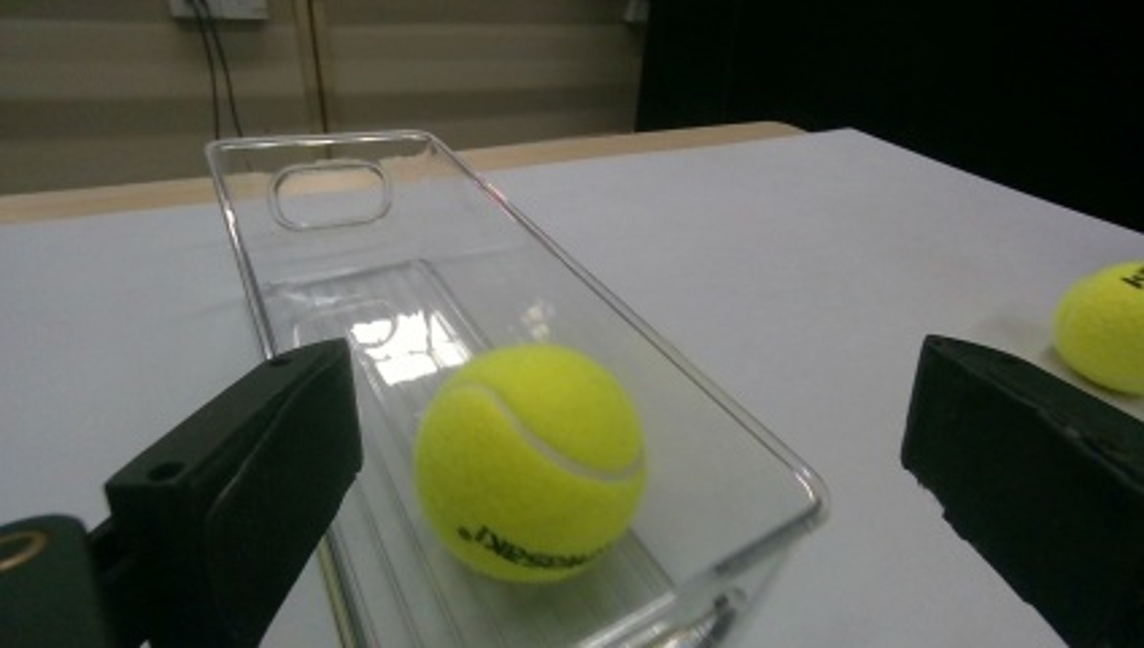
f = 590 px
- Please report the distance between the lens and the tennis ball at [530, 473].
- Estimated at 0.142 m.
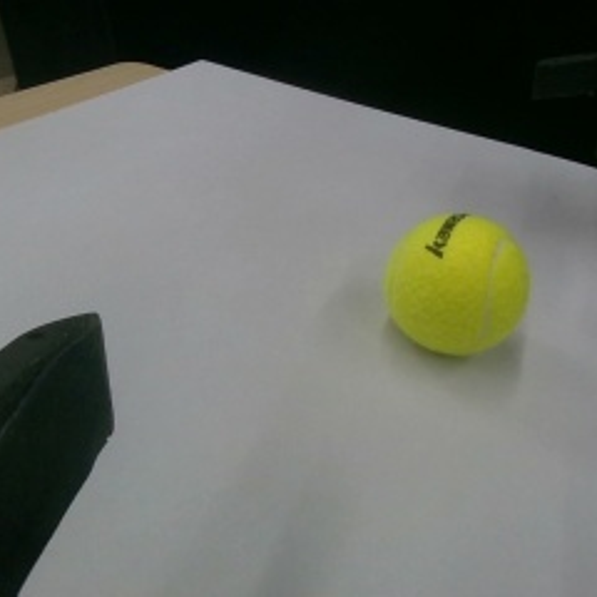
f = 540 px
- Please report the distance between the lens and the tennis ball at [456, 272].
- Estimated at 0.226 m.
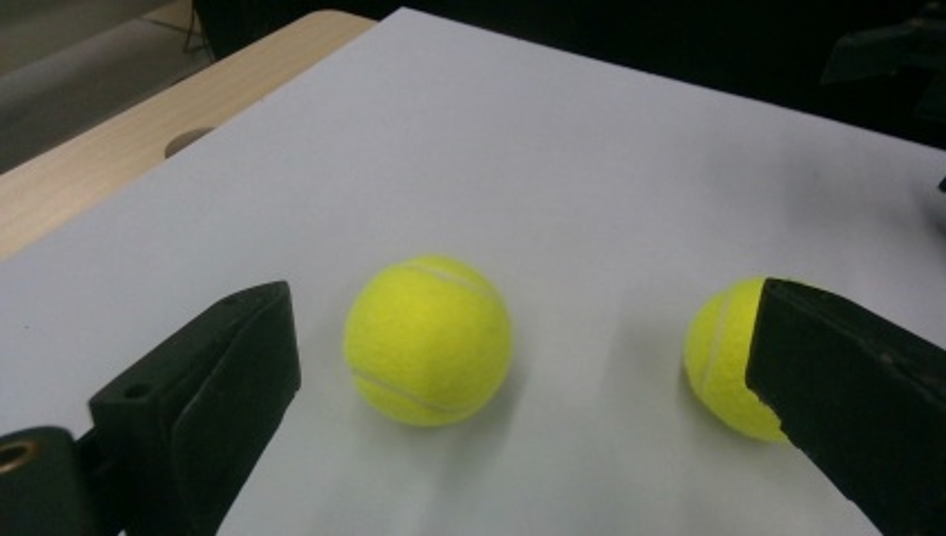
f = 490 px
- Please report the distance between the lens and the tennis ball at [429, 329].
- Estimated at 0.167 m.
